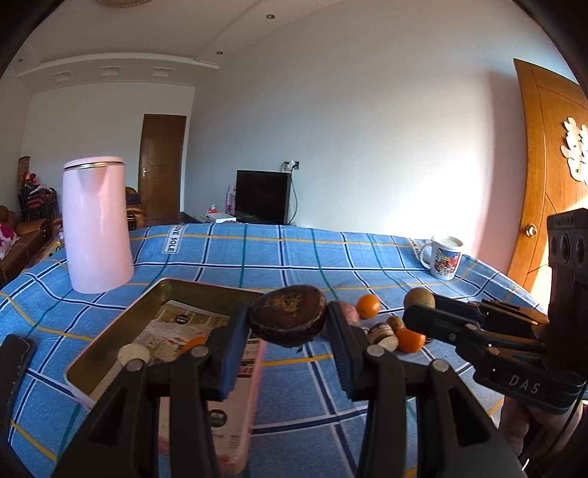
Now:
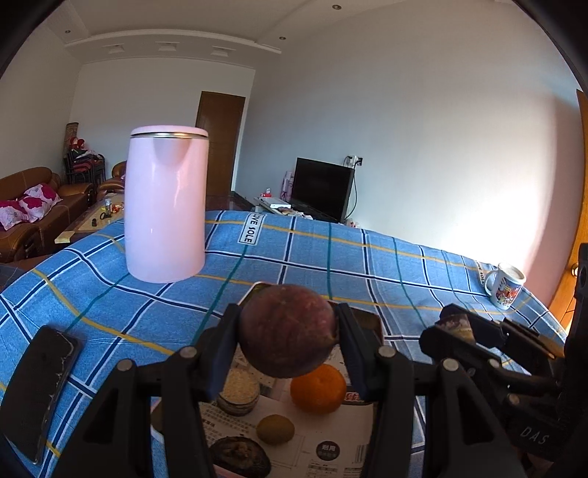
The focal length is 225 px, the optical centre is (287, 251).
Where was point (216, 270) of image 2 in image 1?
[142, 278]
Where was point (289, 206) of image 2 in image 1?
[234, 219]
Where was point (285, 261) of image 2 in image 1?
[202, 263]
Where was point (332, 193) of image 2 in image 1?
[273, 200]
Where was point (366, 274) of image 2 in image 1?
[281, 265]
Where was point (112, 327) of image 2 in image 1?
[58, 329]
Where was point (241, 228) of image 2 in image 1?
[164, 239]
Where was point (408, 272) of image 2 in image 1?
[328, 258]
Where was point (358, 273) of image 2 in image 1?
[273, 265]
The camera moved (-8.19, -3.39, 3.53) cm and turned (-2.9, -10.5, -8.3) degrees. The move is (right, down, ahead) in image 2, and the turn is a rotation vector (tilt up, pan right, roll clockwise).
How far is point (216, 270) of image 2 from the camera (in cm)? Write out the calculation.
Same point in image 1: (142, 278)
Lens distortion: too large to triangulate
Estimated depth ≈ 34.8 cm
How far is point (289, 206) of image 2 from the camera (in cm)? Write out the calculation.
Same point in image 1: (234, 219)
Lens distortion: small
With the camera's turn undone = (234, 219) rotated by (2.9, 10.5, 8.3) degrees = (282, 204)
Parallax in x = 282 − 289 = -7 px, too small to triangulate
Estimated depth ≈ 222.7 cm
